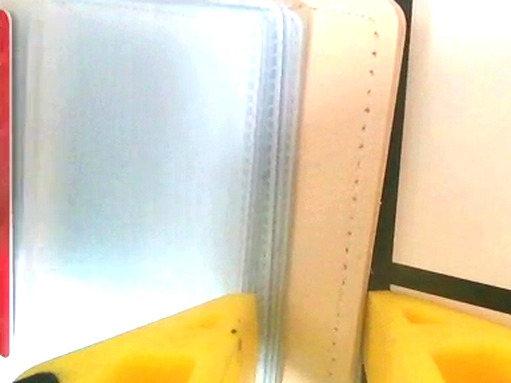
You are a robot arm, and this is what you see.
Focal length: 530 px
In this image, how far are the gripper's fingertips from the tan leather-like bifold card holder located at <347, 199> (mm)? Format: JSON {"result_mm": 24}
